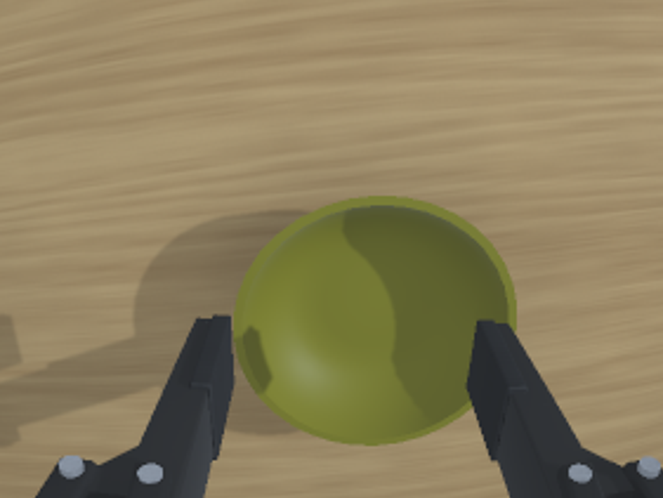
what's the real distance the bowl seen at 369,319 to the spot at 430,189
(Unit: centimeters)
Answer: 5 centimeters.
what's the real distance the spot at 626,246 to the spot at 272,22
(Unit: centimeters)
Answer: 15 centimeters.
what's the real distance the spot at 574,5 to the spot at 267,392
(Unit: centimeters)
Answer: 17 centimeters.
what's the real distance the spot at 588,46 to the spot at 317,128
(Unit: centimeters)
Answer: 10 centimeters.
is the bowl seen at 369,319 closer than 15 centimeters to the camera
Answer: No.
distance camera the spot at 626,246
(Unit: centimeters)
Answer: 22 centimeters.
